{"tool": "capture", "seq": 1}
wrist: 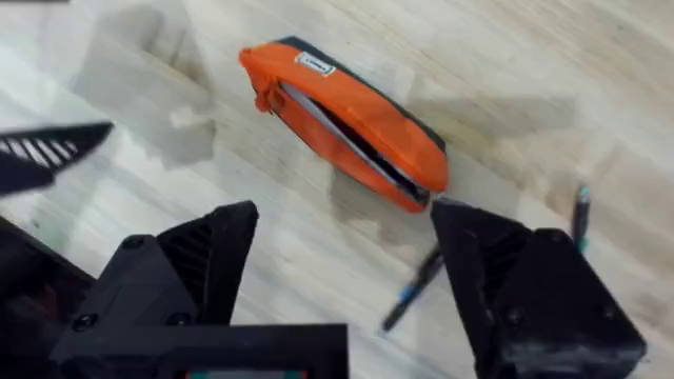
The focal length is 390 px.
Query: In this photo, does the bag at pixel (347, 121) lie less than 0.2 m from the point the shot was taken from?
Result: No
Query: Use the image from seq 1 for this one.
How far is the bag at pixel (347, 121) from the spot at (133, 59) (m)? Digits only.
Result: 0.291
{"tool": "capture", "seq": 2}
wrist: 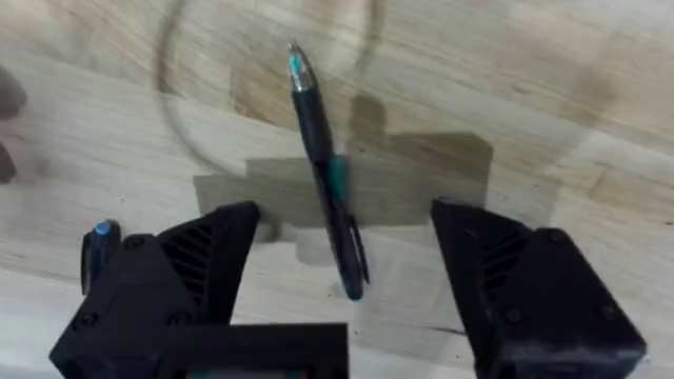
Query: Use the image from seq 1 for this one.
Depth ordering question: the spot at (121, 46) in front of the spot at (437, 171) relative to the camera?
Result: No
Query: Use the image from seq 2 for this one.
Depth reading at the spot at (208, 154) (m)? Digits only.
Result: 0.192
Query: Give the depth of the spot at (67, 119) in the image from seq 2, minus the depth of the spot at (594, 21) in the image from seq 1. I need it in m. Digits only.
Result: -0.189
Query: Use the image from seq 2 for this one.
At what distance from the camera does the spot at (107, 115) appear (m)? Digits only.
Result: 0.182
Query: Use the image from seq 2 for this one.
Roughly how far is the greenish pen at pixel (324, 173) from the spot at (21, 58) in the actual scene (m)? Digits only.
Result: 0.142
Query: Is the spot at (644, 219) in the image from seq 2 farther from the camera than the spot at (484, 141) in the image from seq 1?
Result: No
